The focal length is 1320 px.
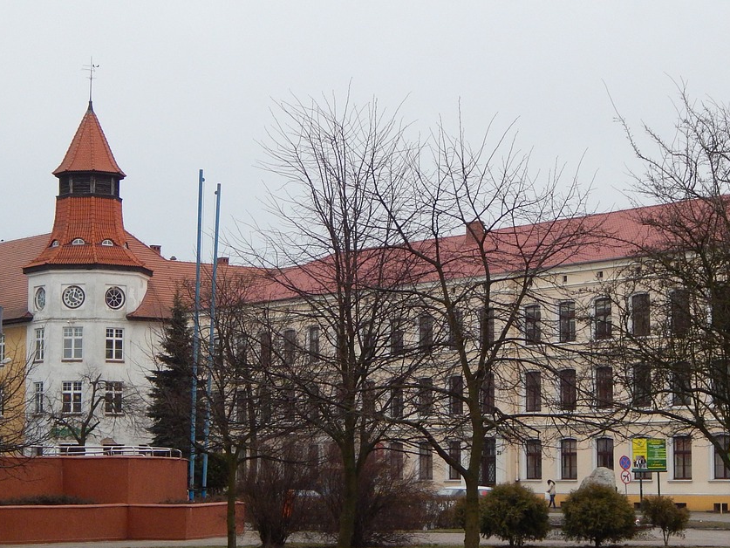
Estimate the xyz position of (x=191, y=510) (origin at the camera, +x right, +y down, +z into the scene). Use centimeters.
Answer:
(-446, 607, 3400)

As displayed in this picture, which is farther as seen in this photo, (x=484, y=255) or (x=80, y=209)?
(x=80, y=209)

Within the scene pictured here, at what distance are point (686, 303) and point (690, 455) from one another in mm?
42389

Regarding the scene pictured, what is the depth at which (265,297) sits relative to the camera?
33133mm

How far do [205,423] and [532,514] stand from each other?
303 inches

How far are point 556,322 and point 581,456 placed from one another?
4773 centimetres

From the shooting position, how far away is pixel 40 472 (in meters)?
33.8

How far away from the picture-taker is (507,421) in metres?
14.6

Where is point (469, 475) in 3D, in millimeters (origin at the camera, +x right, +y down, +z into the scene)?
(1097, 2107, 13753)

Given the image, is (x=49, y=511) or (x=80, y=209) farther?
(x=80, y=209)

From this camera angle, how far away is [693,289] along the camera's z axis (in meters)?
18.6

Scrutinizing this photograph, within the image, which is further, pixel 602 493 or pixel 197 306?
pixel 197 306

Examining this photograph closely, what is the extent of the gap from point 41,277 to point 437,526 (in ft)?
143

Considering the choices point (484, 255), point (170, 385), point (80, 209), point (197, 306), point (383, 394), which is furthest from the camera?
point (80, 209)

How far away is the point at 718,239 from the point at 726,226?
2.67ft

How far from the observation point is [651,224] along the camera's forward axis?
18989 millimetres

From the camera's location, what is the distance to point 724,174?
1957 cm

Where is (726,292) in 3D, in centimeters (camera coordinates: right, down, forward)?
(496, 26, 1795)

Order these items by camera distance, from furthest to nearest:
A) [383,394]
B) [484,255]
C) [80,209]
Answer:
[80,209], [383,394], [484,255]

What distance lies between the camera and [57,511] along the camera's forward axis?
32261mm

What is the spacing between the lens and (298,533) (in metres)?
32.1

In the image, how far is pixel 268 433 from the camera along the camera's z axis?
75.7ft

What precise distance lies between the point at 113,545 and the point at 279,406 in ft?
47.3
